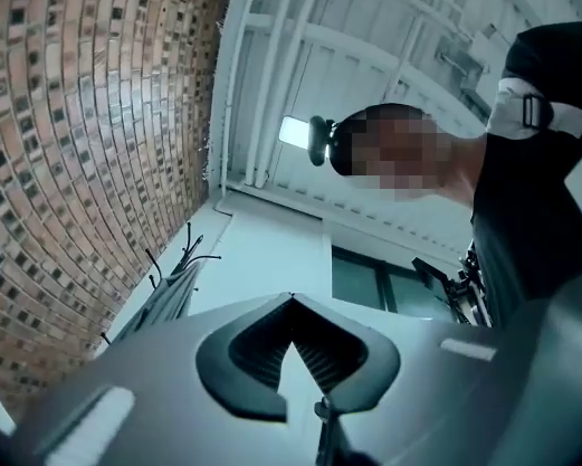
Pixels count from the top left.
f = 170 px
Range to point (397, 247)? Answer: 214.8 cm
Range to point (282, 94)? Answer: 107.1 cm
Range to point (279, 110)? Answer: 117.0 cm
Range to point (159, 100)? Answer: 57.4 cm
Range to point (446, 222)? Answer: 194.3 cm
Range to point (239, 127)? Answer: 155.6 cm
